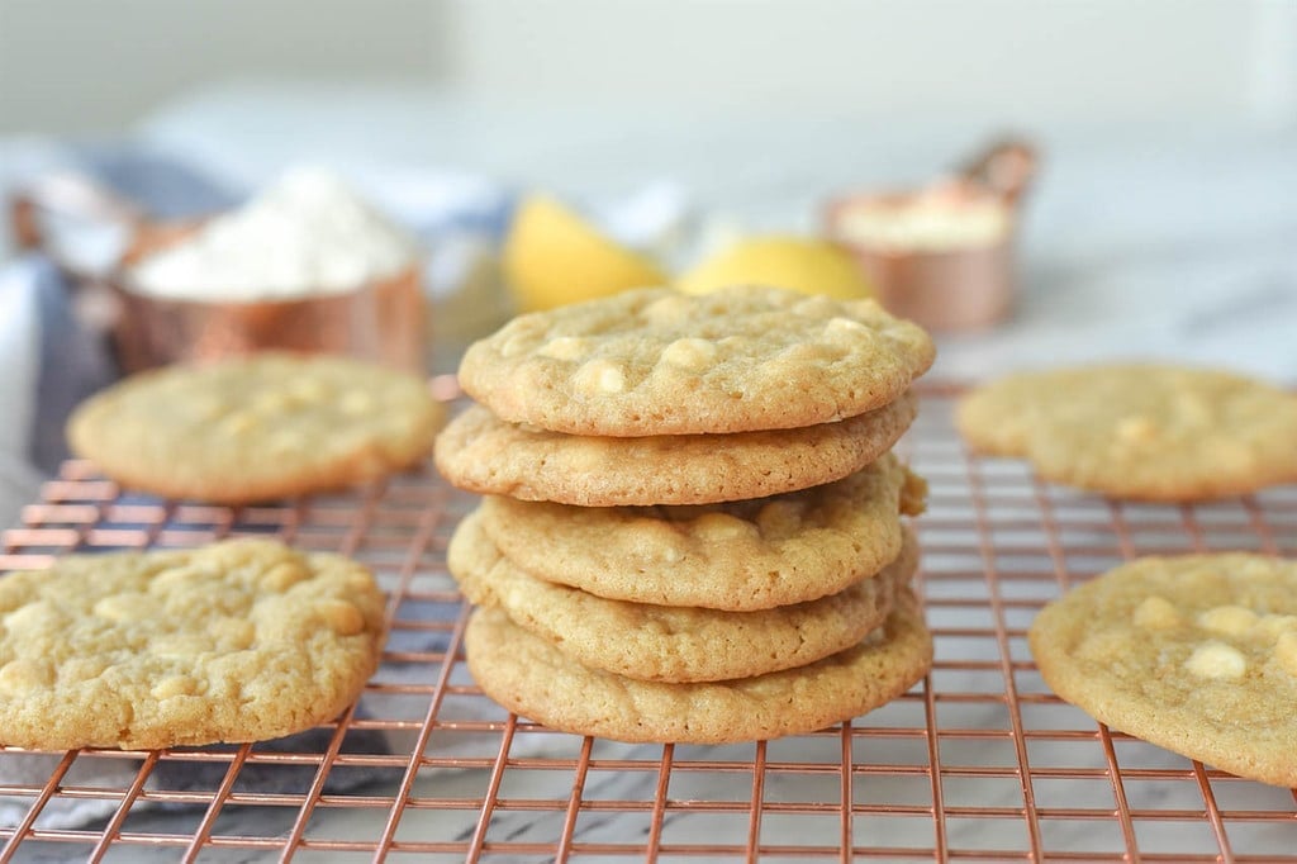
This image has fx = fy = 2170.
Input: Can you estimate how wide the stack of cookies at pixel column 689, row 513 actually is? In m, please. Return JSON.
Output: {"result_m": 0.084}
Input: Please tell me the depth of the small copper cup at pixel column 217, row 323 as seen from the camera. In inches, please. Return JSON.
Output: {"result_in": 21.6}
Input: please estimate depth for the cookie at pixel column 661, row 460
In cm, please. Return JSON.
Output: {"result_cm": 39.7}
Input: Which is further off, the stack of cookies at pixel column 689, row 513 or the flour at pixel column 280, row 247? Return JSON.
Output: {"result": "flour"}
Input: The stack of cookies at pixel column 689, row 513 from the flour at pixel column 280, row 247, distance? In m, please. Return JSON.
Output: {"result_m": 0.185}
